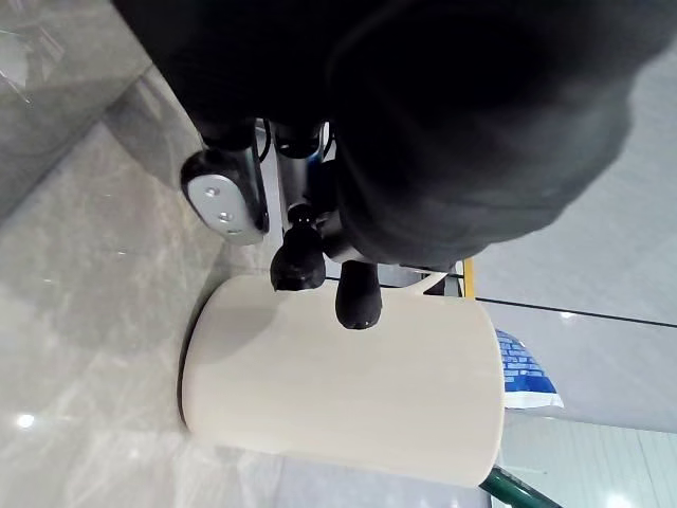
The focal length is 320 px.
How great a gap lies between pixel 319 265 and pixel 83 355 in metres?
0.060

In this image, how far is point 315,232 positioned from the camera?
101 millimetres

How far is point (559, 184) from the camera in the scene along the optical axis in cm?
5.3

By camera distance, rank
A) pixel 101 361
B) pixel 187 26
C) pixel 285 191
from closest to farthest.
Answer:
pixel 187 26
pixel 101 361
pixel 285 191

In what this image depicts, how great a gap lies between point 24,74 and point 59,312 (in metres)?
0.042

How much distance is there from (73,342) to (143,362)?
0.089ft

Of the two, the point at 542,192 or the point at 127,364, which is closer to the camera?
the point at 542,192

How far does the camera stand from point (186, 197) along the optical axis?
0.087m

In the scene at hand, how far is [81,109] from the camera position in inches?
2.41

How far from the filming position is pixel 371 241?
0.074 m

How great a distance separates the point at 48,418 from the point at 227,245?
0.090 meters

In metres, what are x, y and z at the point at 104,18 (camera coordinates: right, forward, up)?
(-0.050, 0.066, 0.051)

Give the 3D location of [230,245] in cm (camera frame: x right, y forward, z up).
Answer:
(-5.3, 14.5, 0.9)

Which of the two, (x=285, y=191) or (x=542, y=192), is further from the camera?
(x=285, y=191)

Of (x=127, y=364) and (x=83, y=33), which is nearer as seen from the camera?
(x=83, y=33)

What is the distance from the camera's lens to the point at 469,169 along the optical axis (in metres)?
0.051

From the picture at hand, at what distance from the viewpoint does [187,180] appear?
0.270 feet

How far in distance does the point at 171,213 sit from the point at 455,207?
0.265ft

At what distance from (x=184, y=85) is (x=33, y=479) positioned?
0.264 ft

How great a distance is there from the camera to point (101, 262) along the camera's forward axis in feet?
0.232

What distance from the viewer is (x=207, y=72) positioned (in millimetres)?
61

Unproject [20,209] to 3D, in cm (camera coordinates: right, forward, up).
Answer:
(-5.3, 5.2, 0.9)

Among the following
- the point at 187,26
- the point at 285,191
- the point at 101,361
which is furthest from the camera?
the point at 285,191
